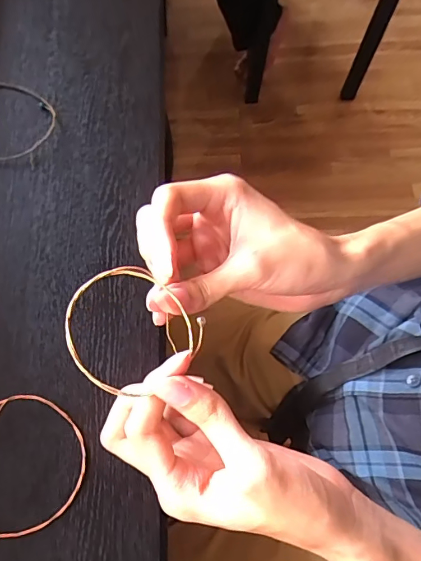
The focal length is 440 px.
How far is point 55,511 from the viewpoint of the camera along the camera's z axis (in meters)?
0.262

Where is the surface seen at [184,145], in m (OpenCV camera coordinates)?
(-0.086, -0.362, 1.324)

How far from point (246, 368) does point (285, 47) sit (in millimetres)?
1199

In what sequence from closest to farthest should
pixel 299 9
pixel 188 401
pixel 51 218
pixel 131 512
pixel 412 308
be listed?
pixel 188 401, pixel 131 512, pixel 51 218, pixel 412 308, pixel 299 9

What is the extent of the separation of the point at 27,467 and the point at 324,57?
1.494m

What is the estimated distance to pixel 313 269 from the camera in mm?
273

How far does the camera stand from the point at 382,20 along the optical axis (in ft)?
4.023

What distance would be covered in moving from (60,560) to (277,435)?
1.119ft

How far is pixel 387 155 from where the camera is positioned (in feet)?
4.363

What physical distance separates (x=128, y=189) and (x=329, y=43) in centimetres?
133.5

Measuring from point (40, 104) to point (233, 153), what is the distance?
3.070 feet

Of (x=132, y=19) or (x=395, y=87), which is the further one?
(x=395, y=87)

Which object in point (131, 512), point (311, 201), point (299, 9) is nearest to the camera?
point (131, 512)

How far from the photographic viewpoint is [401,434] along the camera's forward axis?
0.391m

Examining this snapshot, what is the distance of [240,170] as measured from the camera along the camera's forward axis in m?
1.263

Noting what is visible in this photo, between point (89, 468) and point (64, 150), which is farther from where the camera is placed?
point (64, 150)

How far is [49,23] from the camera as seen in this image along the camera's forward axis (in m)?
0.441

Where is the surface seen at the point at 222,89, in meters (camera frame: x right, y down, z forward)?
(0.017, -0.532, 1.405)

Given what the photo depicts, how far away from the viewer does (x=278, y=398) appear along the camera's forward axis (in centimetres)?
52.6

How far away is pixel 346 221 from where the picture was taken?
47.57 inches

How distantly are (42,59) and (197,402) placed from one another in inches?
14.37

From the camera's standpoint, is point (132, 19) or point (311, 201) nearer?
point (132, 19)

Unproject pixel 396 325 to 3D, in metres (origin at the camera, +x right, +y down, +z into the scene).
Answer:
(0.181, 0.051, 0.468)
